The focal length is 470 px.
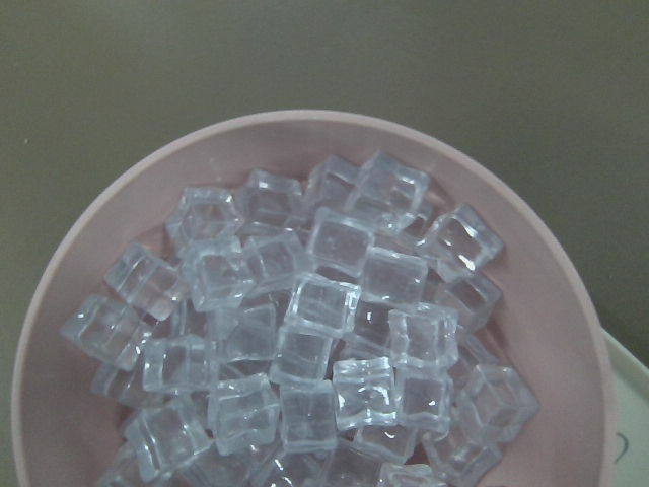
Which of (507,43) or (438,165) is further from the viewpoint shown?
(507,43)

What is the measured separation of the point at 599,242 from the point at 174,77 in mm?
258

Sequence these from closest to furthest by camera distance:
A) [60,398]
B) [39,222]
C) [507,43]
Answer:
[60,398] → [507,43] → [39,222]

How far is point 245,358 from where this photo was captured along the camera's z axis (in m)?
0.191

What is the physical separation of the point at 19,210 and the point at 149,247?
0.155 meters

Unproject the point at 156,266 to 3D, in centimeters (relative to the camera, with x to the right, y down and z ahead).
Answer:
(-6.8, 0.8, 18.9)

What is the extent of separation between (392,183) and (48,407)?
0.499ft

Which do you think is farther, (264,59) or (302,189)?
(264,59)

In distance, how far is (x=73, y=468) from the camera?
173 mm

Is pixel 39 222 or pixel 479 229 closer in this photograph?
pixel 479 229

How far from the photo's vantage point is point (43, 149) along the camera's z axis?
0.291 meters

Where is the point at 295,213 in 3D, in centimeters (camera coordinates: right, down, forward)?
(-1.2, -1.4, 19.6)

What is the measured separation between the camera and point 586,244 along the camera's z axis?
0.247 m

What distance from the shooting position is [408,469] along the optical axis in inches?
7.60

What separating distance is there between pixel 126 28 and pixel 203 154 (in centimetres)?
17.8

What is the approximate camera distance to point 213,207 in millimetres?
190

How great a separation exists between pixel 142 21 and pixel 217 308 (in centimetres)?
20.7

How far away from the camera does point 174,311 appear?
0.625ft

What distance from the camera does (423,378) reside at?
186 millimetres

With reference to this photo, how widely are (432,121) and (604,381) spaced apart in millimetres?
157

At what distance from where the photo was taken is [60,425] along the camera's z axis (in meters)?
0.172

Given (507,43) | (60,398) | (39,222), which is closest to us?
(60,398)

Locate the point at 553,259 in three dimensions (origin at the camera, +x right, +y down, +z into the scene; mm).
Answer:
(88, 5, 181)
